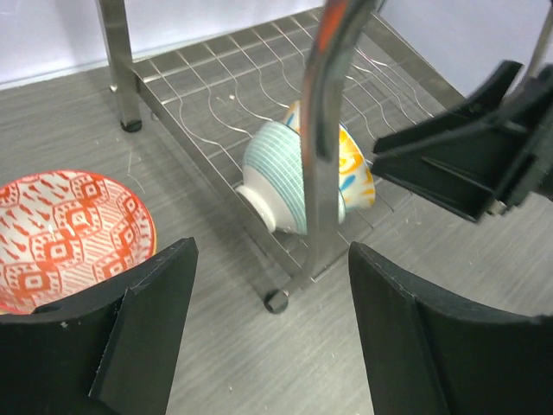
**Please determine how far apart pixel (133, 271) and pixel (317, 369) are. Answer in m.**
~0.269 m

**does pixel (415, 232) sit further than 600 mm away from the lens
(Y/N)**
N

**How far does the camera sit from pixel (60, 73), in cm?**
~40.5 cm

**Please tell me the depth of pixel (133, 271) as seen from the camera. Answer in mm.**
~102 mm

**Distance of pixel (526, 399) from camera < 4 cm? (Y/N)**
N

